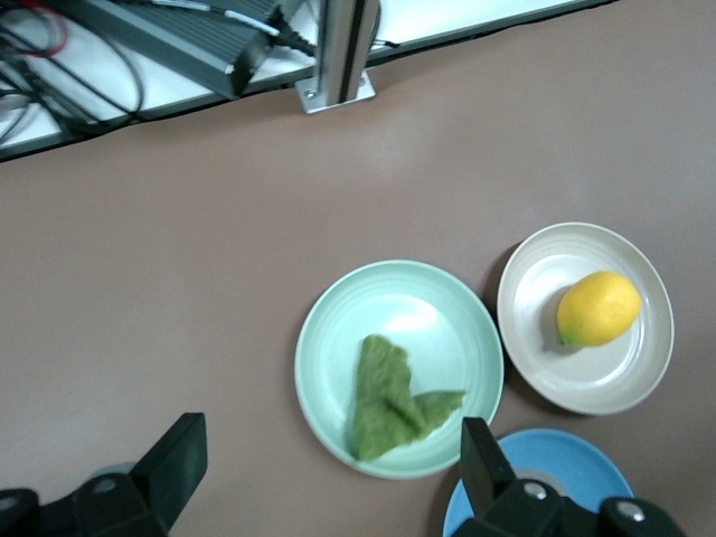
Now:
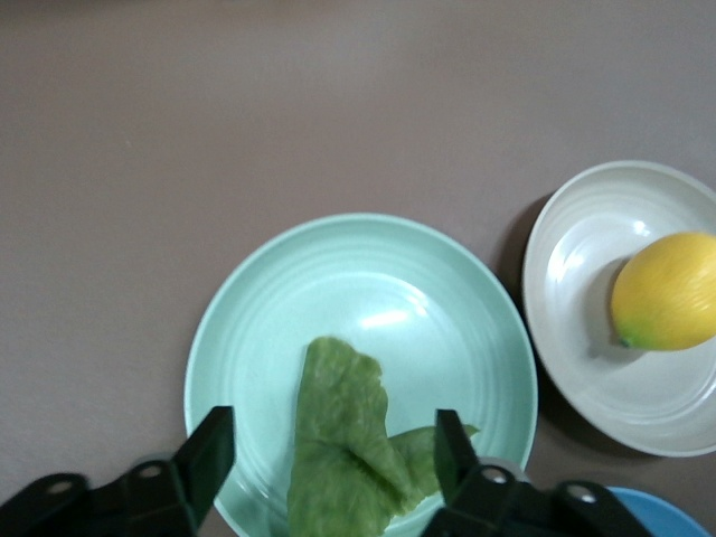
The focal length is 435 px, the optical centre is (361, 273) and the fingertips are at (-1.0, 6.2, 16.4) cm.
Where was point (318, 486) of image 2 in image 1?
[370, 420]
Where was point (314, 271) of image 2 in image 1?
[367, 293]
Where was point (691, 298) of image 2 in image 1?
[599, 314]
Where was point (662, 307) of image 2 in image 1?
[582, 320]
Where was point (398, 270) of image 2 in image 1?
[418, 293]
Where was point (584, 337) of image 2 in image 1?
[540, 338]
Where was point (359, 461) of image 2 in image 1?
[394, 407]
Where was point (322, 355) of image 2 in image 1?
[372, 345]
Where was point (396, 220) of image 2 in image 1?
[417, 264]
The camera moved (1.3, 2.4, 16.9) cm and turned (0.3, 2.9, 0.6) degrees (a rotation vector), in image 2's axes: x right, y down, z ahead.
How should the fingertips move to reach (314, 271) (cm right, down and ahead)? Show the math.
Match in image 1: (367, 293)
Lens distortion: small
Corrected for the turn = (367, 293) rotated by (-0.3, -2.9, -0.6) degrees = (345, 295)
Parallax in x = 345 - 314 = 31 px
Pixels from centre = 345 - 361 = -16 px
Depth = (focal length · move right - pixels from centre · move ahead) / parallax = (435 · 1.3 - (-16) · 16.9) / 31 = (565.5 - (-270.4)) / 31 = 835.9 / 31 = 27.0 cm
Right of the camera = (x - centre x) · depth / focal length = (314 - 361) · 27.0 / 435 = -2.9 cm
Down from the camera = (y - centre y) · depth / focal length = (271 - 273) · 27.0 / 435 = -0.1 cm
From the fingertips = (right, down, depth) - fingertips = (-2.9, -0.1, 27.0) - (-1.0, 6.2, 16.4) = (-1.9, -6.3, 10.6) cm
If I closed now, would that point be between the fingertips? no
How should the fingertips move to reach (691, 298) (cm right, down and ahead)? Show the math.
Match in image 1: (599, 314)
Lens distortion: small
Corrected for the turn = (599, 314) rotated by (-0.3, -2.9, -0.6) degrees = (572, 313)
Parallax in x = 572 - 691 = -119 px
Pixels from centre = 572 - 361 = 211 px
Depth = (focal length · move right - pixels from centre · move ahead) / parallax = (435 · 1.3 - 211 · 16.9) / (-119) = (565.5 - 3565.9) / (-119) = -3000.4 / (-119) = 25.2 cm
Right of the camera ≈ 19.4 cm
Down from the camera ≈ 1.5 cm
From the fingertips = (right, down, depth) - fingertips = (19.4, 1.5, 25.2) - (-1.0, 6.2, 16.4) = (20.4, -4.7, 8.8) cm
If I closed now, would that point be between the fingertips? no
